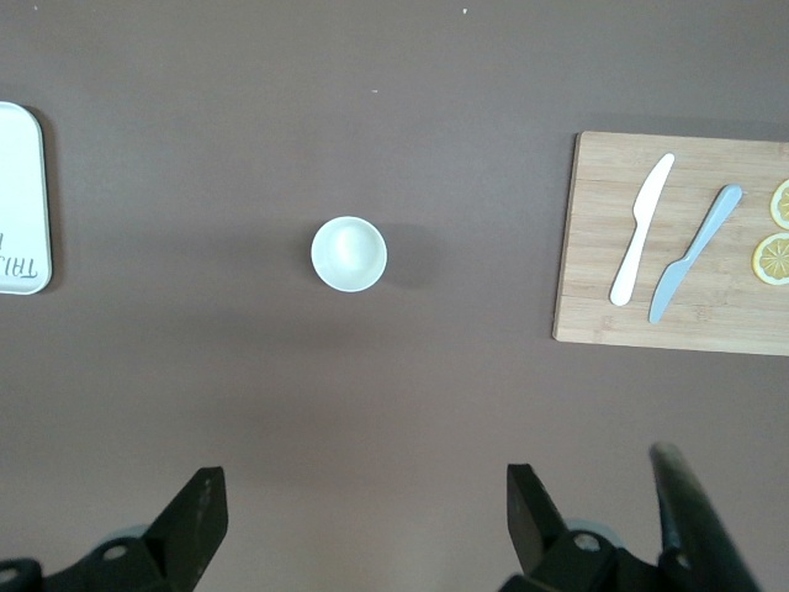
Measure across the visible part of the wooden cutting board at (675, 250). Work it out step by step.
Physical size ≈ 23.6 cm
Edges: (670, 347), (683, 137)
Size in pixels = √((683 - 670)² + (347 - 137)²) = 210 px
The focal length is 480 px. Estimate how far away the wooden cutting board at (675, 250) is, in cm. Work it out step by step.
Distance from the camera = focal length × physical size / size in pixels = 480 × 23.6 / 210 = 53.9 cm
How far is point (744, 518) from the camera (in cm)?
61.0
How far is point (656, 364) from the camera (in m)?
0.57
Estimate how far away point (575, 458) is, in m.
0.60
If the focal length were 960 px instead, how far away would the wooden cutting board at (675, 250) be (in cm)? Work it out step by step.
Distance from the camera = focal length × physical size / size in pixels = 960 × 23.6 / 210 = 107.9 cm
